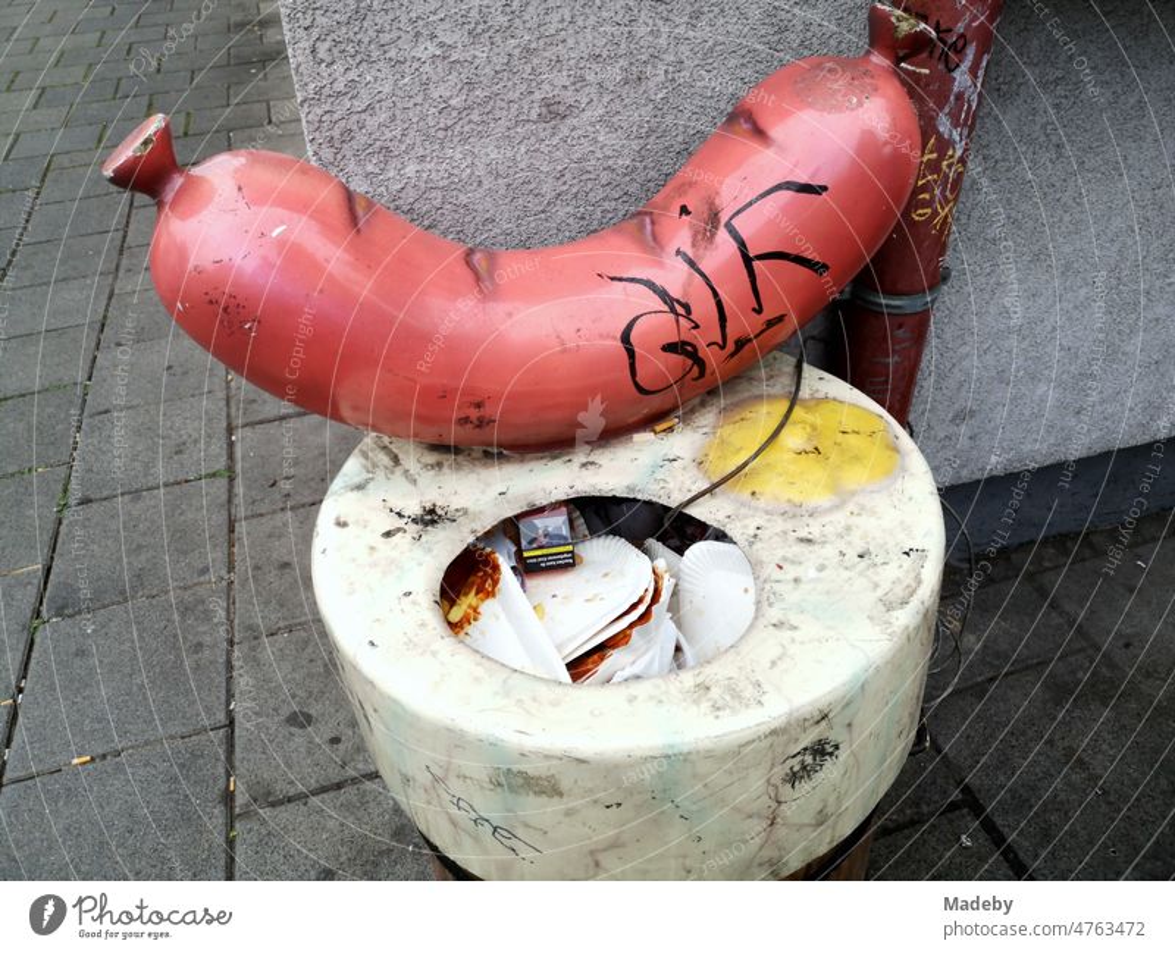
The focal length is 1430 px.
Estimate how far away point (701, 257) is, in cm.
112.5
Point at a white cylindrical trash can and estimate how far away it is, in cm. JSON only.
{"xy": [683, 729], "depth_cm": 95.3}
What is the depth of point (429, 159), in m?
1.276
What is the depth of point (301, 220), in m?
1.040
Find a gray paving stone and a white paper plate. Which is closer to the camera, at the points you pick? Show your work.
Gray paving stone: at (124, 679), depth ≈ 162.7 cm
White paper plate: at (513, 630), depth ≈ 111.6 cm
Compare the depths: 111.6 < 162.7
Answer: white paper plate
